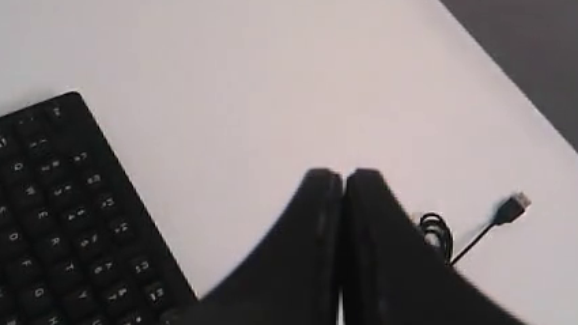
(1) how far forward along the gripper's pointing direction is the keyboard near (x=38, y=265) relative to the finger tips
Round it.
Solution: 23 centimeters
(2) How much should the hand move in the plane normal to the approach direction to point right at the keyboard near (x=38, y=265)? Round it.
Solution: left: 17 centimeters and down: 18 centimeters
